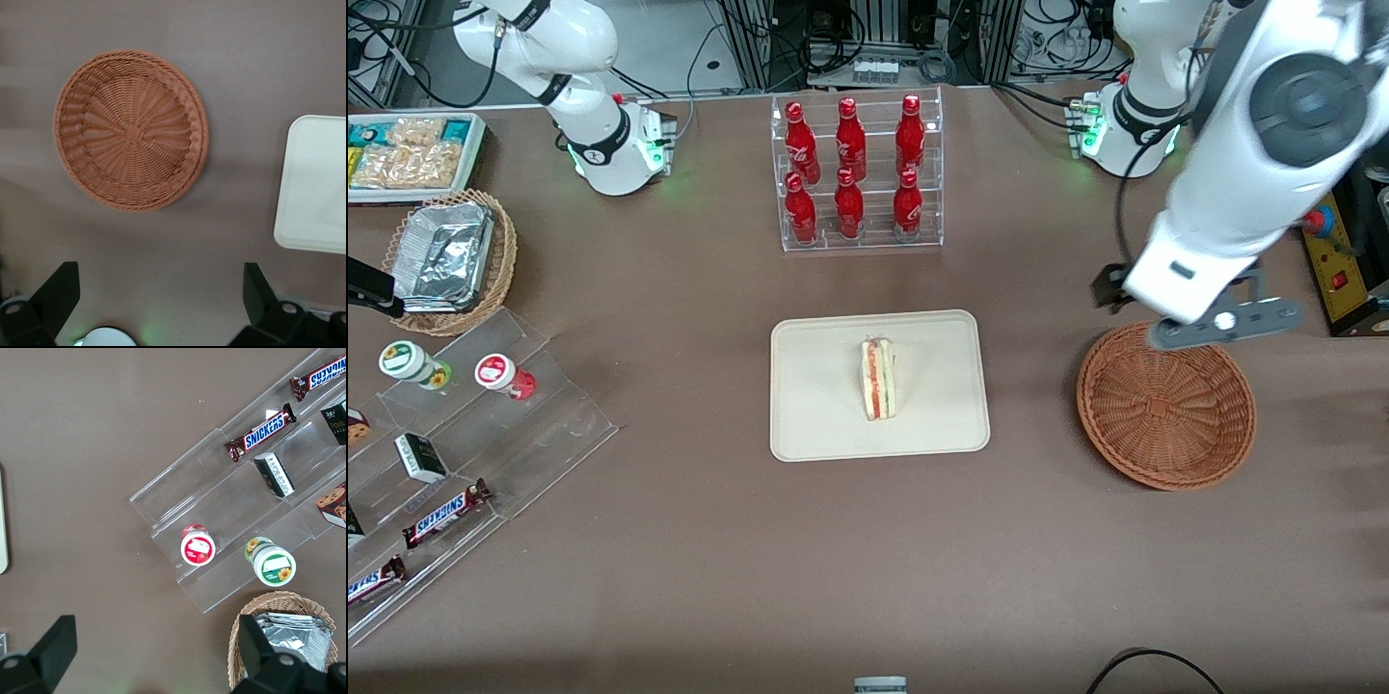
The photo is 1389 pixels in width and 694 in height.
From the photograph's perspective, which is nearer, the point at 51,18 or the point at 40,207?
the point at 51,18

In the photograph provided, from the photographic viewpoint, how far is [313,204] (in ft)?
1.748

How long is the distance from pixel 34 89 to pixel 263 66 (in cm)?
45.3

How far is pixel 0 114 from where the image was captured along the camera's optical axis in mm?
609

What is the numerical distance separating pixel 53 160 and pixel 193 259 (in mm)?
373

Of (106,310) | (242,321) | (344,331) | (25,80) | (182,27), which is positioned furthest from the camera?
(106,310)

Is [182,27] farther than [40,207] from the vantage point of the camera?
No

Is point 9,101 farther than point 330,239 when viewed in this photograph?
Yes

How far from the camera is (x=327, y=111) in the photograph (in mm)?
490

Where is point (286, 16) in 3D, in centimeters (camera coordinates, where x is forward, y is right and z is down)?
(46.8, 19.3, -26.5)

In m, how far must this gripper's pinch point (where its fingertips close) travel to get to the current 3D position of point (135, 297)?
0.560

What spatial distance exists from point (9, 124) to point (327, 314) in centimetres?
79.4

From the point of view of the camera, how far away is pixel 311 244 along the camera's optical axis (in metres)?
0.552

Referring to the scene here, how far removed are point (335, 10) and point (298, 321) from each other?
0.531 metres

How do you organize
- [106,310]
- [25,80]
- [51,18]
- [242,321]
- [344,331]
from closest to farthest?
[344,331]
[51,18]
[25,80]
[242,321]
[106,310]

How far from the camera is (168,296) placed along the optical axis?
0.645 m

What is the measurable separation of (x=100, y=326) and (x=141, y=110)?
54.6 cm

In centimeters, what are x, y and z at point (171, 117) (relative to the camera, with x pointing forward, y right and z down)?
(53.0, -0.1, -10.4)

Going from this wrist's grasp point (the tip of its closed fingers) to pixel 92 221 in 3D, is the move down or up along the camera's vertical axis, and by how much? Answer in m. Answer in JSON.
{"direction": "down", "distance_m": 0.055}

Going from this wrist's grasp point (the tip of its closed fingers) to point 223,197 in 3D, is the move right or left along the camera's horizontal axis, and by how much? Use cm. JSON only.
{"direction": "right", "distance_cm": 10.9}

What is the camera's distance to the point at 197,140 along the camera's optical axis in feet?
1.651

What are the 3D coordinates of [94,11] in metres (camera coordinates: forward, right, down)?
(0.524, -0.145, -0.299)

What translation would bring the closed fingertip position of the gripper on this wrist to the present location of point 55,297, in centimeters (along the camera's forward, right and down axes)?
(-4.1, -4.5, -0.1)

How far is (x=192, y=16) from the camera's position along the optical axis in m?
0.495

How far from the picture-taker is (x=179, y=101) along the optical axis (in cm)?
52.0

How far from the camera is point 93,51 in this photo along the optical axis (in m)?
0.541

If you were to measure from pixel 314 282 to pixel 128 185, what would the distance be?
1.455ft
